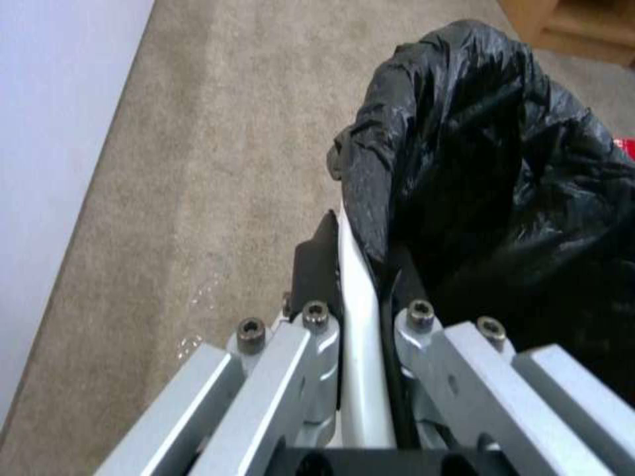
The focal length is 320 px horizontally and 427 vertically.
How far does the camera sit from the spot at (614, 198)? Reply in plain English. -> That's 17.7 centimetres.
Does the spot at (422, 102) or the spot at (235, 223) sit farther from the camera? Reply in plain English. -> The more distant is the spot at (235, 223).
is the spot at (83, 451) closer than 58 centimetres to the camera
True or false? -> true
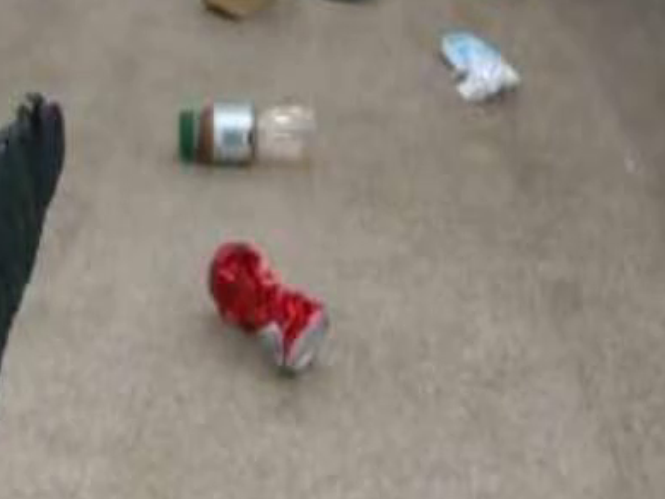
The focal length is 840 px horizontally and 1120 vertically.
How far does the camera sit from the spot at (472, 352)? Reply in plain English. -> That's 82.1 centimetres.
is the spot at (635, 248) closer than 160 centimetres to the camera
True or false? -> true
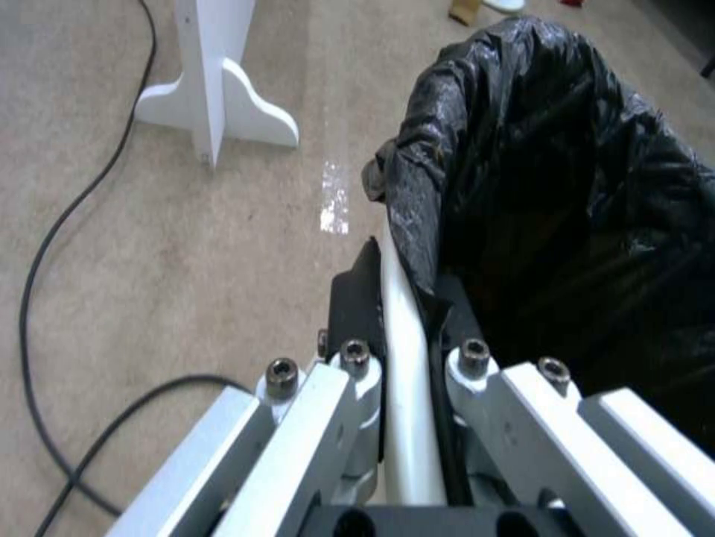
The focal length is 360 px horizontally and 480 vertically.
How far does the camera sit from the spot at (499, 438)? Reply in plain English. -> That's 8.0 centimetres.
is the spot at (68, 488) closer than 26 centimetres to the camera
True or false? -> false
